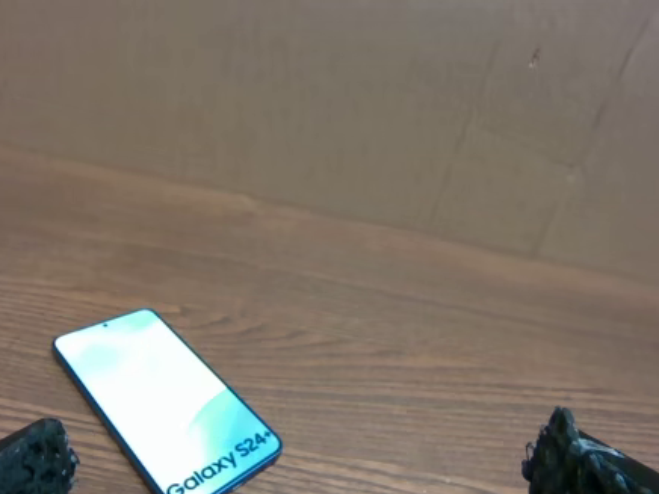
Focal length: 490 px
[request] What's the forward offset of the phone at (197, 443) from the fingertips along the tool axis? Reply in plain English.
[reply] Measured along the approach axis, the fingertips are short of the phone at (197, 443) by 13.7 cm.
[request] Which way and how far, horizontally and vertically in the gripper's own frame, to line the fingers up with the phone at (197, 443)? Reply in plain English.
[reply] To line the gripper up with the phone at (197, 443) in its own frame, it should move 6.4 cm left and 13.8 cm down.
